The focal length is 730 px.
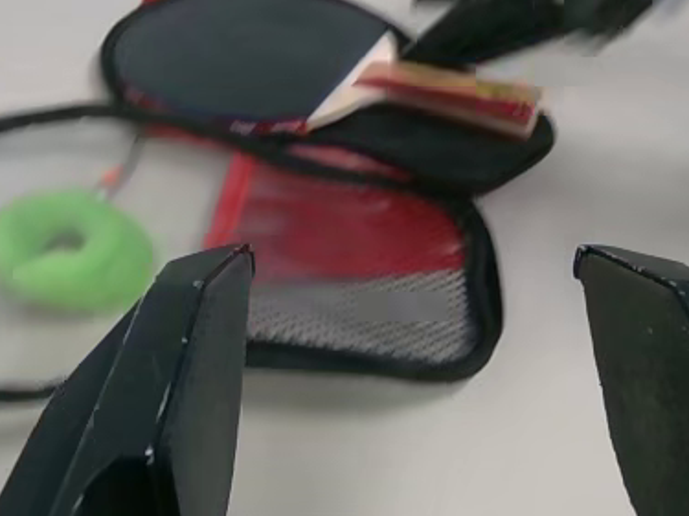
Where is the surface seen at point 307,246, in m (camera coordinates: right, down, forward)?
(-0.016, -0.005, 0.312)

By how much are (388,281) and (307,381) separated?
57 mm

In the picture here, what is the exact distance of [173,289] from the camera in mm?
78

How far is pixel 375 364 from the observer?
0.258 metres

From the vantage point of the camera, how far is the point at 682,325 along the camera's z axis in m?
0.074

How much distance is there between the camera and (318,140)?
1.153 feet

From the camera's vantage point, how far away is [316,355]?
255mm

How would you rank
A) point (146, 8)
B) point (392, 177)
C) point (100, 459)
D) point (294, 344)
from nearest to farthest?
point (100, 459) < point (294, 344) < point (392, 177) < point (146, 8)

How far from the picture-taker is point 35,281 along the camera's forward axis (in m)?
0.278

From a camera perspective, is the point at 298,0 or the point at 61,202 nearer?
the point at 61,202

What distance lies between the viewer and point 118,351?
0.070m

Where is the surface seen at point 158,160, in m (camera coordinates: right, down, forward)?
(-0.094, -0.049, 0.366)

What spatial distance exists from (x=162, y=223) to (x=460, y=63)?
0.177 metres

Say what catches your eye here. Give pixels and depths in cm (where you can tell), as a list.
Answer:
- open case [353,258]: 30.7 cm
- table tennis paddle [304,57]

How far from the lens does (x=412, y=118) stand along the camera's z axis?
374 mm

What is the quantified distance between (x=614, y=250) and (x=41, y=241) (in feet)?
0.842

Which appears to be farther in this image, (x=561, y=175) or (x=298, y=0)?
(x=298, y=0)

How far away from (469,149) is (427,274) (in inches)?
3.34
